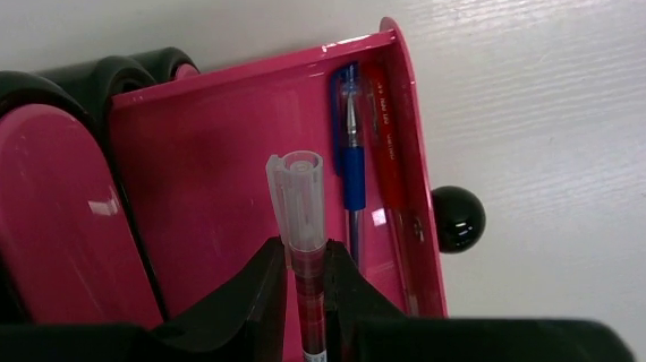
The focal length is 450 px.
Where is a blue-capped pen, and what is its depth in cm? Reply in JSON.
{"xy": [346, 79], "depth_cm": 18.5}
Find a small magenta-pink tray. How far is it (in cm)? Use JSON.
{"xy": [195, 139], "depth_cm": 18.9}
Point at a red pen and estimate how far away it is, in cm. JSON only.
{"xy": [383, 145], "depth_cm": 19.3}
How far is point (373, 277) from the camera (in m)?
0.219
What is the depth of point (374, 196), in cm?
20.6
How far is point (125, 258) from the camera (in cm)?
14.4
